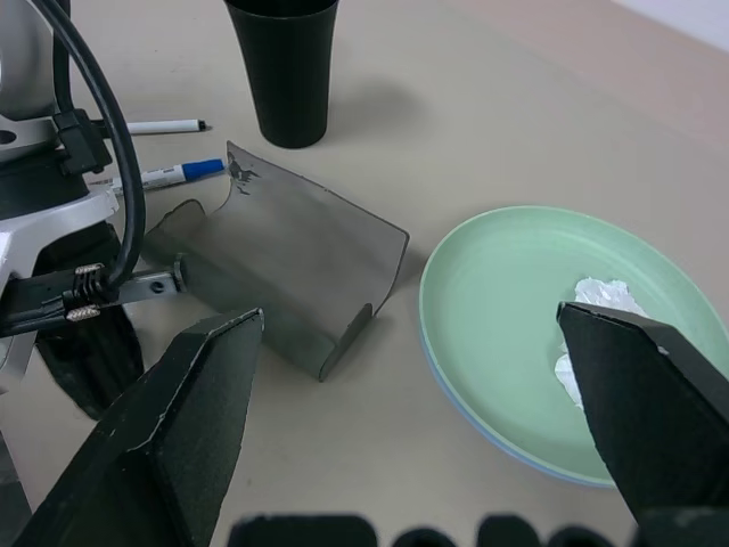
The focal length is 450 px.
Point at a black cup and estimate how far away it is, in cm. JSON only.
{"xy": [285, 34], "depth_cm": 27.6}
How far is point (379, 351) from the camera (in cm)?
26.4
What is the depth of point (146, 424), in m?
0.061
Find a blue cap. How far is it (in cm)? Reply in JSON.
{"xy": [196, 170], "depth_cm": 33.1}
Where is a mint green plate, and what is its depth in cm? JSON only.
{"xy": [497, 278], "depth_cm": 29.7}
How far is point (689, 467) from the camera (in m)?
0.065
